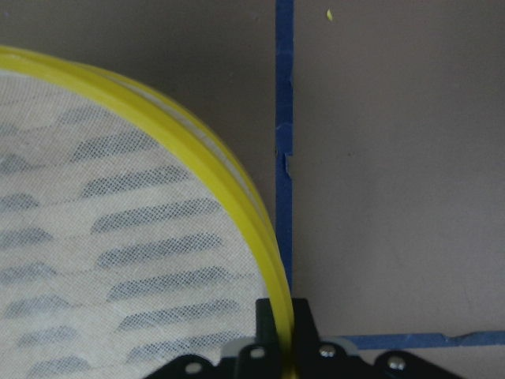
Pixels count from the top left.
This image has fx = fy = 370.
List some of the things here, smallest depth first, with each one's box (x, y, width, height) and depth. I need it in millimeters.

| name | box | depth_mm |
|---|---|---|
| blue tape strip | [275, 0, 19, 287] | 202 |
| blue tape strip | [344, 331, 161, 19] | 229 |

